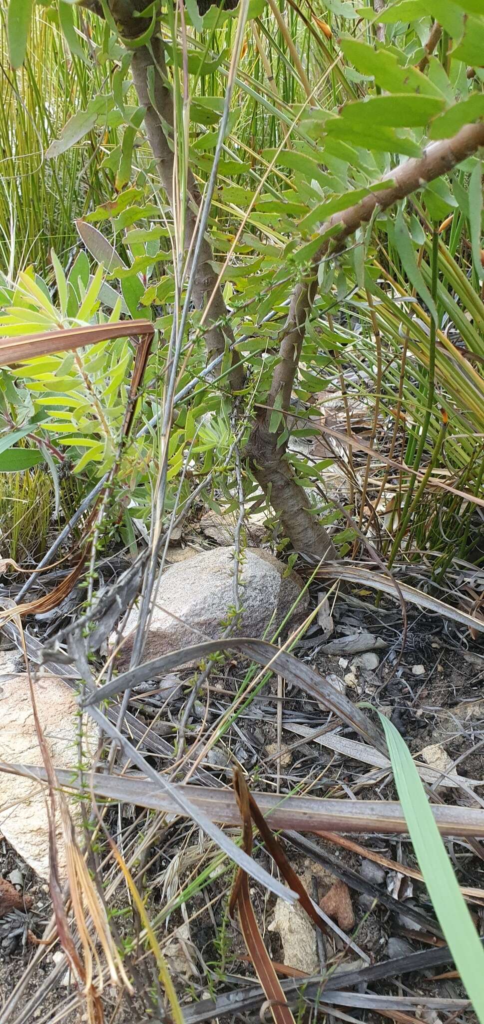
Estimate depth: the rock at (x=213, y=601).
1. 0.457 m
2. 0.885 m
Answer: 2. 0.885 m
Determine whether the spot at pixel (x=475, y=558) or the spot at pixel (x=36, y=685) is closer to the camera.
1. the spot at pixel (x=475, y=558)
2. the spot at pixel (x=36, y=685)
Answer: 2. the spot at pixel (x=36, y=685)
Give me the direct distance from the spot at pixel (x=36, y=685) to the rock at (x=213, y=601).
1. 0.162 m
2. 0.113 m
3. 0.232 m
Answer: 3. 0.232 m
How far is the spot at pixel (x=264, y=391) to the spot at pixel (x=475, y=558)?
1. 0.825 m
2. 0.399 m
3. 0.093 m
4. 0.193 m
Answer: 2. 0.399 m
Tell me the distance from the camera to the spot at pixel (x=438, y=774).
1. 0.220 m
2. 0.402 m
3. 0.733 m
Answer: 3. 0.733 m
Find the distance between the spot at pixel (x=264, y=391) and the camera.
1. 1.757 m
2. 0.841 m
Answer: 2. 0.841 m
